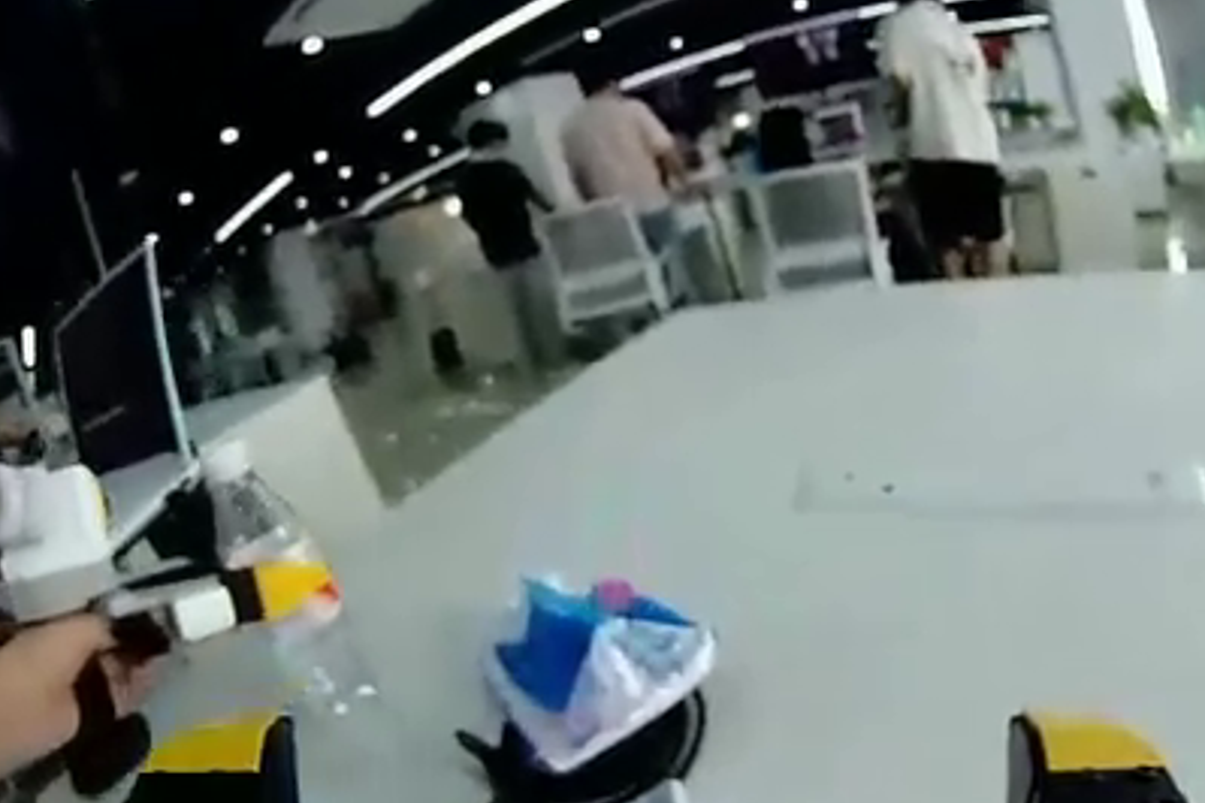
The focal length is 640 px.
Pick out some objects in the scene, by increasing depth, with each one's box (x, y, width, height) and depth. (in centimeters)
- clear plastic bottle: [202, 441, 176, 274]; 29.8 cm
- blue tissue packet: [495, 580, 200, 135]; 31.8 cm
- black monitor: [54, 242, 139, 235]; 54.7 cm
- green potted plant: [1105, 82, 58, 57]; 219.3 cm
- white chair: [752, 160, 139, 136]; 223.2 cm
- white chair: [538, 199, 129, 133]; 270.1 cm

